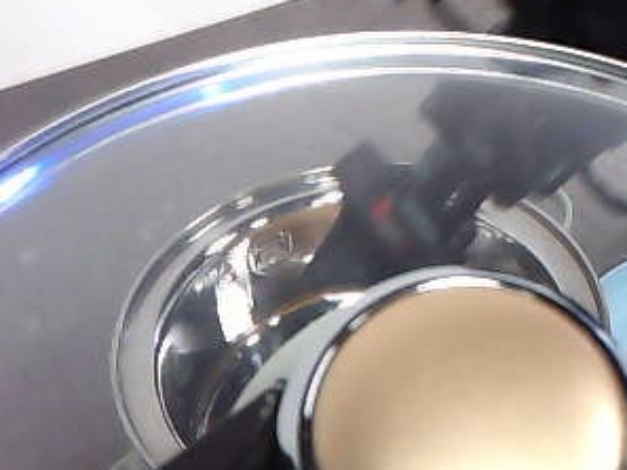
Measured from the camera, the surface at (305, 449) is 11 centimetres away.
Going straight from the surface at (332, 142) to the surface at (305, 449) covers 13 centimetres.
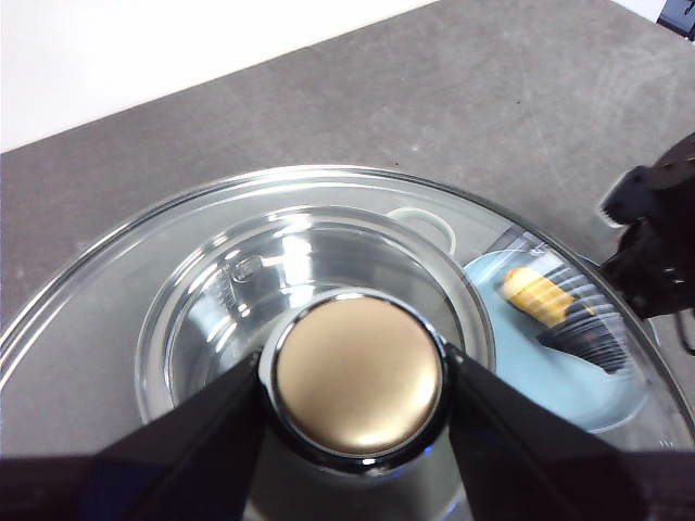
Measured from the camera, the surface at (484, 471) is 10 centimetres away.
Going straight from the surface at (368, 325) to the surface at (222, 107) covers 65 centimetres.
